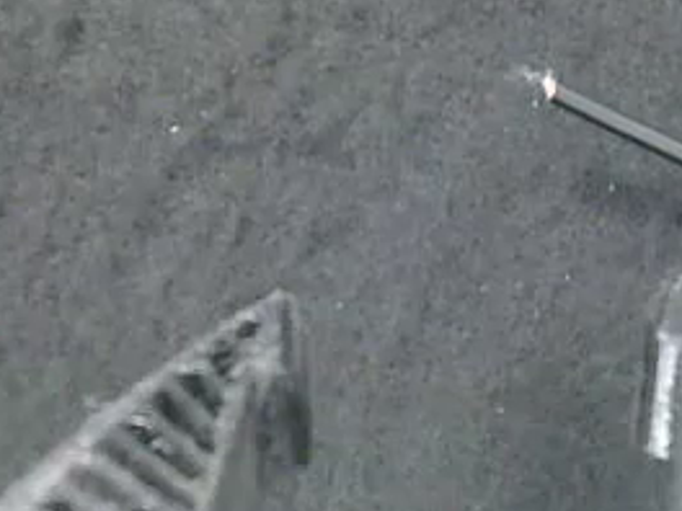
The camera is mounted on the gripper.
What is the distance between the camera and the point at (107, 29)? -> Roughly 19.8 centimeters.
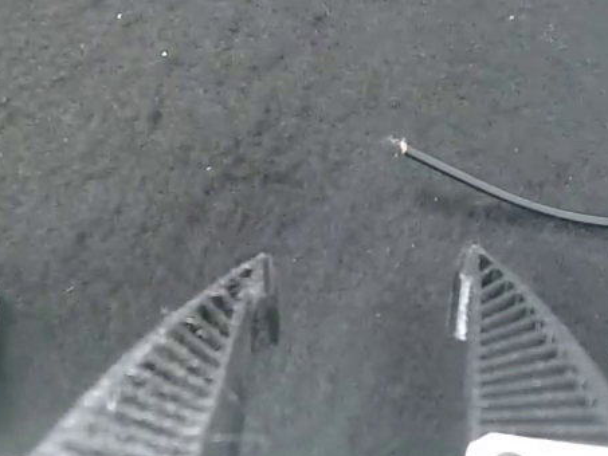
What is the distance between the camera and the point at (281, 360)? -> Roughly 17.3 centimeters.
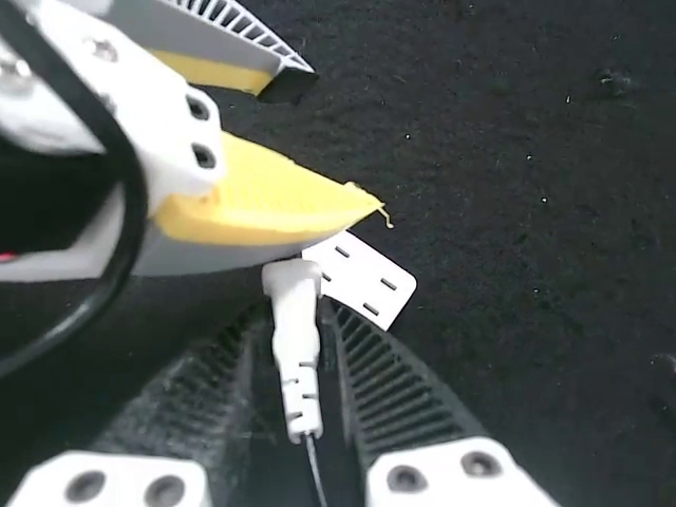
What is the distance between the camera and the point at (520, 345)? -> Roughly 20.3 centimeters.
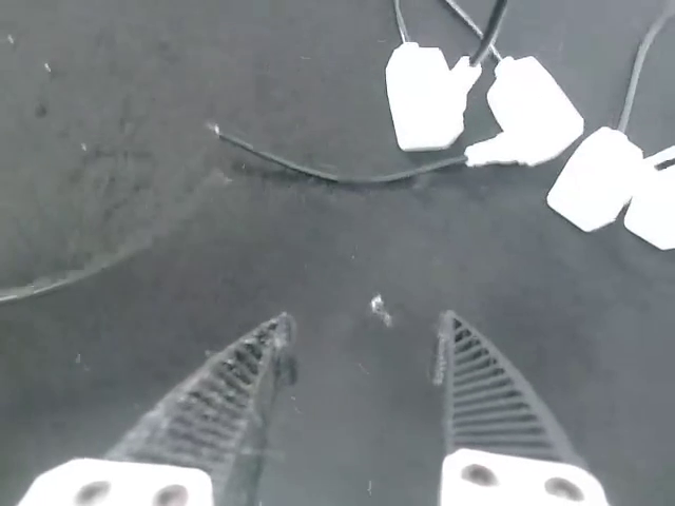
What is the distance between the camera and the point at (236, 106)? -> Roughly 22.4 centimeters.
